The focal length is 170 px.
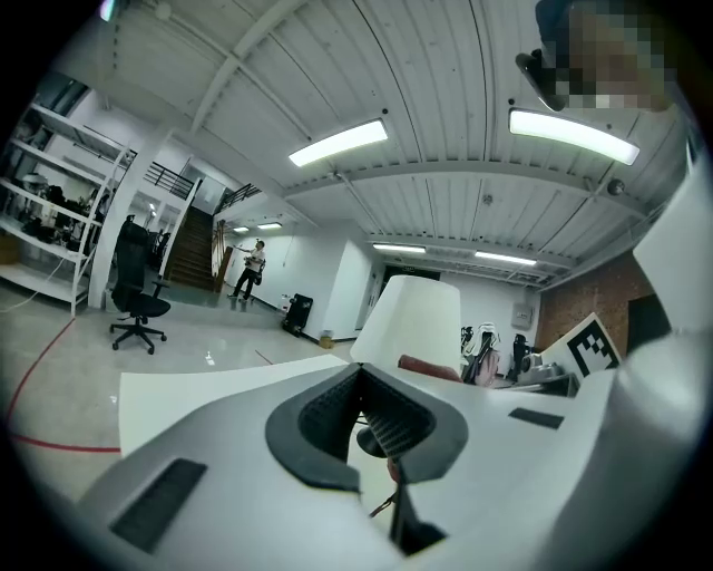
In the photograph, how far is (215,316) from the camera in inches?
94.50

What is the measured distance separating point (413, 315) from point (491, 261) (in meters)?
4.44

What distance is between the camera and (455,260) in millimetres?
3800

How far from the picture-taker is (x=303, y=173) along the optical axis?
242.4 cm

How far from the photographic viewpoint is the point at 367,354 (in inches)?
10.28

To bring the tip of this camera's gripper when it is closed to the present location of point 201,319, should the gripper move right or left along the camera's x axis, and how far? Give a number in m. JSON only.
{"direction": "left", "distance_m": 2.595}

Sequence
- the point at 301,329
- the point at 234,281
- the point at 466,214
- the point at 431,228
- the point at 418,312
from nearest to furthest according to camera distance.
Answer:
the point at 418,312 < the point at 466,214 < the point at 431,228 < the point at 301,329 < the point at 234,281

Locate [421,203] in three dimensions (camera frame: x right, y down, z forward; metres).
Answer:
(1.057, -1.330, 2.482)

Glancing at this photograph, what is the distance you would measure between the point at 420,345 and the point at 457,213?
2.95 meters

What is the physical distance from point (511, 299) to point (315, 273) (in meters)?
5.01

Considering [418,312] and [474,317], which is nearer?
[418,312]

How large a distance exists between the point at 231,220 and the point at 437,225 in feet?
19.40

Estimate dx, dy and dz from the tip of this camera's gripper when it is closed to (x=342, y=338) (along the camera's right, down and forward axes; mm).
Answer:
(-345, 1232, 3835)

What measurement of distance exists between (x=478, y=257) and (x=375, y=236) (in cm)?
254.6

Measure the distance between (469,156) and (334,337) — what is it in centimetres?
388.1

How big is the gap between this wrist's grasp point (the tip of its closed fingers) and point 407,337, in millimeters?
148

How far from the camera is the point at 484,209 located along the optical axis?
2060 mm

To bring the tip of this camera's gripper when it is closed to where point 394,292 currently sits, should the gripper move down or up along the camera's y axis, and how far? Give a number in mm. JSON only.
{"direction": "up", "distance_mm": 40}

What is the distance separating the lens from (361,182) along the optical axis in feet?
6.98

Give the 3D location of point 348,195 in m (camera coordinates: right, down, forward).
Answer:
(-0.149, -1.586, 2.771)

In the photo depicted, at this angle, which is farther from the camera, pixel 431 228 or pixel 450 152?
pixel 431 228

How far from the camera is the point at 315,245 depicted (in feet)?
12.67

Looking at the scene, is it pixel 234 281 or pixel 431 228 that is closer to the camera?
pixel 431 228

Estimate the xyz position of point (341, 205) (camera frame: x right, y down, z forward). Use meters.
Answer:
(-0.299, -1.577, 3.146)

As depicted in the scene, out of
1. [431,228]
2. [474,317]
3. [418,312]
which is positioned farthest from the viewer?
[474,317]

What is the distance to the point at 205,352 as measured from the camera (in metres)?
1.54

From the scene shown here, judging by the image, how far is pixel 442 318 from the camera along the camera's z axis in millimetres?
247
